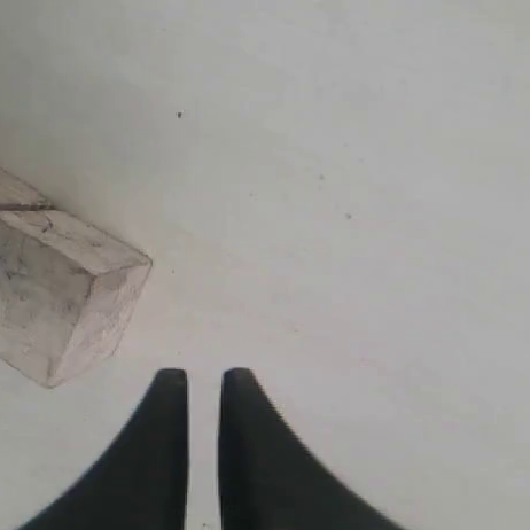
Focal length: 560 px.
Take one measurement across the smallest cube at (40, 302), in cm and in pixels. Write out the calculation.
Actual size ≈ 5.4 cm
Edges: (10, 364), (81, 221)
Size in the image = √((81 − 10)² + (364 − 221)²) = 160 px
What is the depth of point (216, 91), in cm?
18.3
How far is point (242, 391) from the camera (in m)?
0.104
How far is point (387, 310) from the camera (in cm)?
17.0
